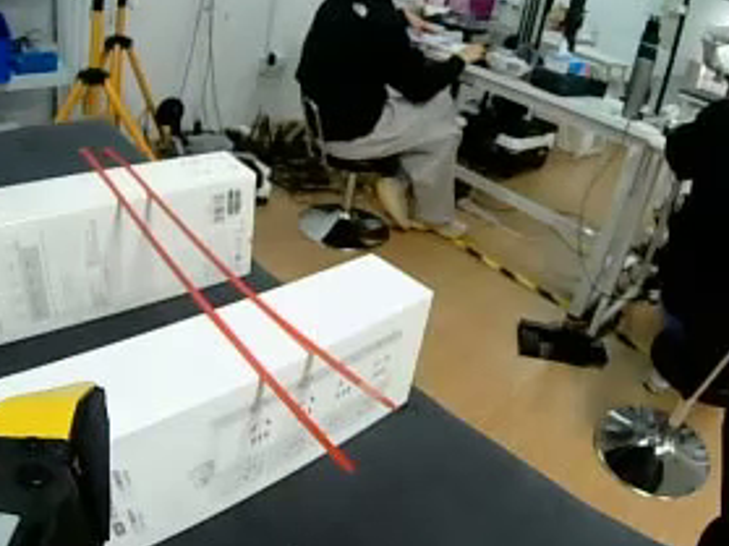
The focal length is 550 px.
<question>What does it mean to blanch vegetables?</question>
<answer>Boil briefly, then chill in ice water</answer>
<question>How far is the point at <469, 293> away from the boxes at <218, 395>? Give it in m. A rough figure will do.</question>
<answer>1.8 m.</answer>
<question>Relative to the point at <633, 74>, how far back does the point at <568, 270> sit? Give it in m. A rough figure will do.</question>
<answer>0.7 m.</answer>
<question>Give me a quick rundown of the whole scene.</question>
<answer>Two long white boxes sit on a dark surface with thin red strips running across them. Behind, someone in a black top sits on a stool at a cluttered workbench, and another person in dark clothes is partly visible on the right. A yellow tripod stands in the upper left and the floor is tan.</answer>
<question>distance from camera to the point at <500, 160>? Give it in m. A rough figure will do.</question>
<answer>3.2 m.</answer>
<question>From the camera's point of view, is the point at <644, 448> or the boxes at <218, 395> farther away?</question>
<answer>The point at <644, 448>.</answer>
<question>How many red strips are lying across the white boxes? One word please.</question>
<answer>Two</answer>
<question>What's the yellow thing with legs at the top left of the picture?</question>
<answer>A yellow tripod</answer>
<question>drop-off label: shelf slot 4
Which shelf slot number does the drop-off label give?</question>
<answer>The label gives shelf slot 4.</answer>
